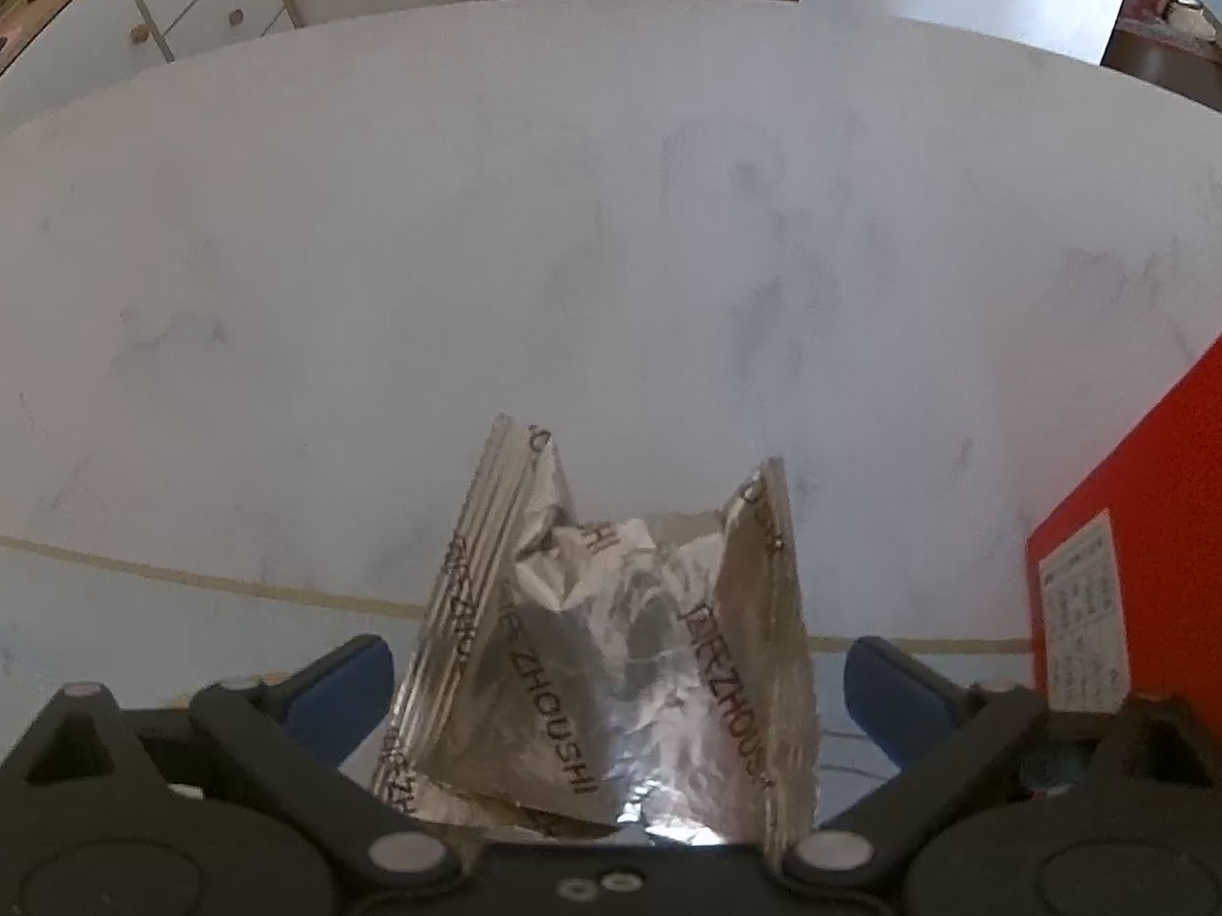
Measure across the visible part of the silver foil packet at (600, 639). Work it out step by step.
Physical size ≈ 7.7 cm
Edges: (427, 612), (811, 672)
Apparent size = √((811 - 427)² + (672 - 612)²) = 389 px
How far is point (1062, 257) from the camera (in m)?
0.216
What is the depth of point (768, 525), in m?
0.136
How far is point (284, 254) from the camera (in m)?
0.243
